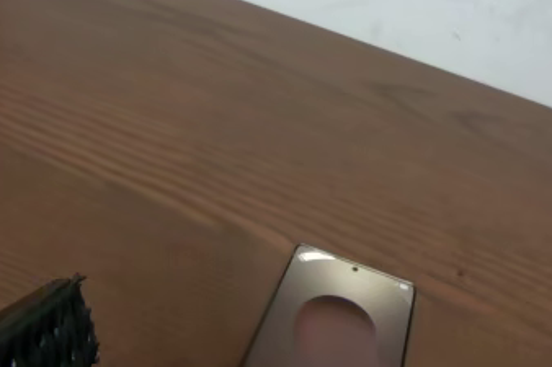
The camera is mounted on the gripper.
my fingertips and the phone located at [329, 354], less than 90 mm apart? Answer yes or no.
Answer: No
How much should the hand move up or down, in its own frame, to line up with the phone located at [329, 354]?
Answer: Down: 149 mm
